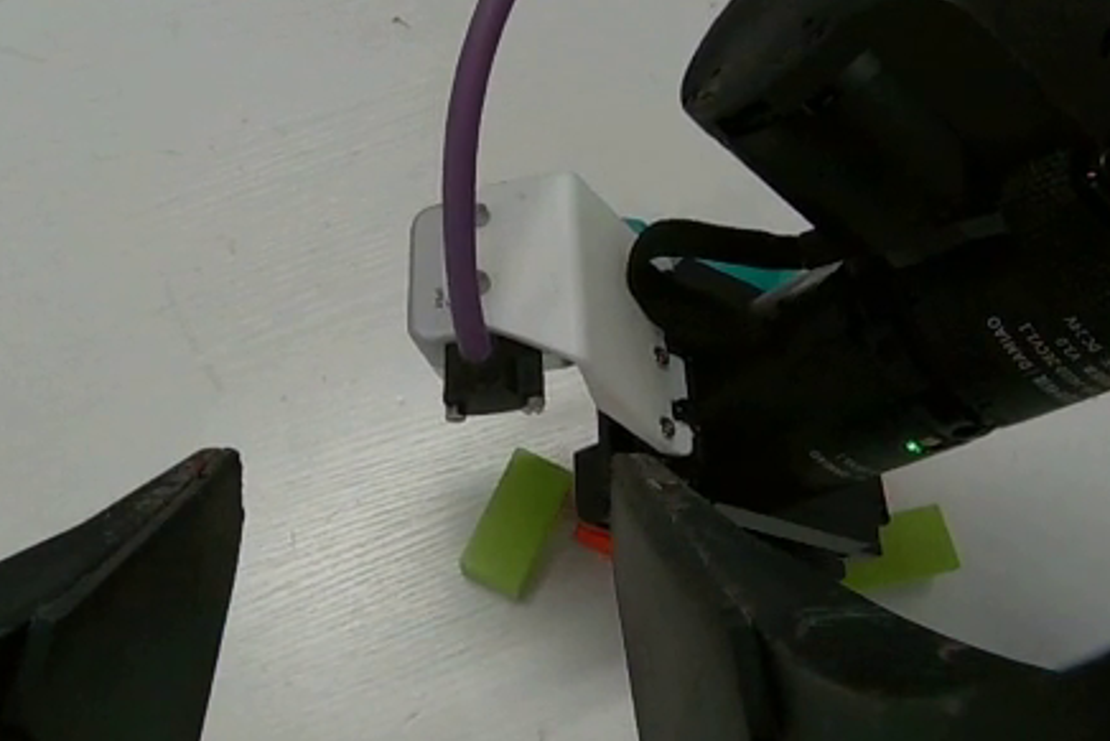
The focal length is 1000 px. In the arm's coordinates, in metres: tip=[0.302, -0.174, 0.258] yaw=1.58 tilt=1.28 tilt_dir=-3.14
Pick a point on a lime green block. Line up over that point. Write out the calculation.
Lime green block: pixel (502, 558)
Spot straight below the gripper: (437, 657)
Offset right in the image ≈ 0.024 m
Offset up in the image ≈ 0.033 m
Image right, in the arm's axes = (cos(yaw), sin(yaw)) = (cos(1.58), sin(1.58)) = (-0.009, 1.000)
Image up, in the arm's axes = (-sin(yaw), cos(yaw)) = (-1.000, -0.009)
Move = offset right × image right + offset up × image up = 0.024 × (-0.009, 1.000) + 0.033 × (-1.000, -0.009) = (-0.033, 0.024) m
Target = tip + move = (0.302, -0.174) + (-0.033, 0.024) = (0.269, -0.150) m
Distance to move = √((-0.033)² + 0.024²) = 0.041 m
Lined up to begin with (within 0.02 m)? 0.041 ≥ 0.02, so no
